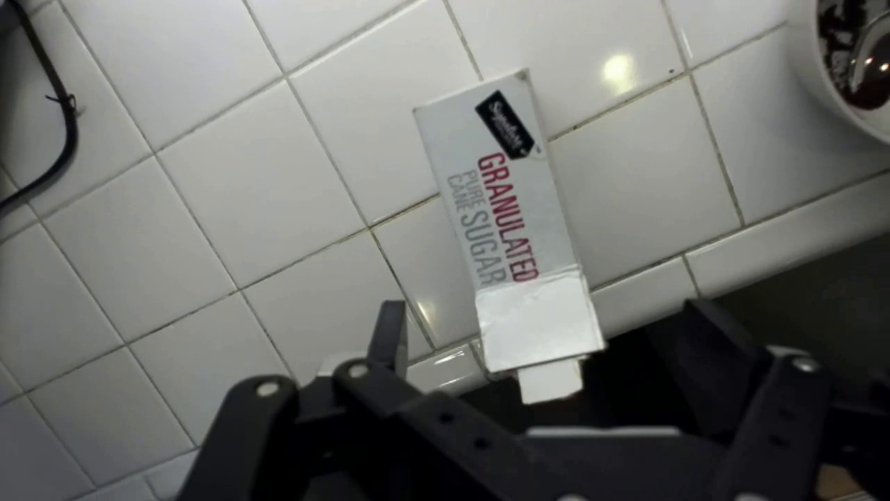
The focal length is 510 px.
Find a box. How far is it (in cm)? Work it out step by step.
Position in the image: (480, 129)
Endpoints: (469, 89), (558, 397)
Size in the image = √((558 − 469)² + (397 − 89)²) = 321 px
Real size ≈ 10.1 cm
Distance from the camera = focal length × real size / size in the image = 510 × 10.1 / 321 = 16.0 cm
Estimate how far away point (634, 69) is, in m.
0.30
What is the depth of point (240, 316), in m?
0.38
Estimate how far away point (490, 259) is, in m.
0.17
